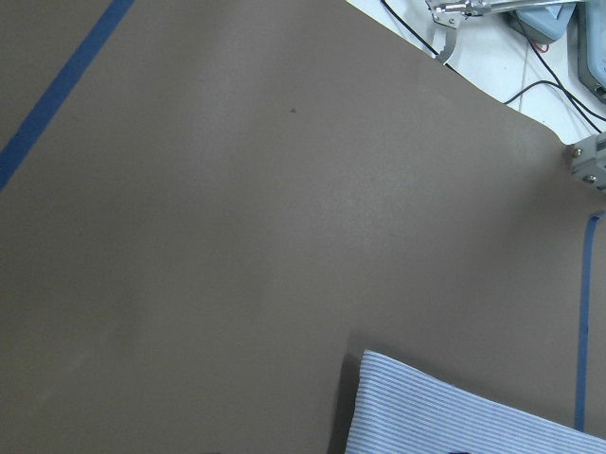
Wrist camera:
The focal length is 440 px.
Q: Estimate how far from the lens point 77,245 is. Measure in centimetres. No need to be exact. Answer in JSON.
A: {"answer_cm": 22}
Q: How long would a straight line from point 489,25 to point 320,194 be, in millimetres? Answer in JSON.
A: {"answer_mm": 468}
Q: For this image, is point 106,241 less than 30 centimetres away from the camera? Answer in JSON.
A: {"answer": true}
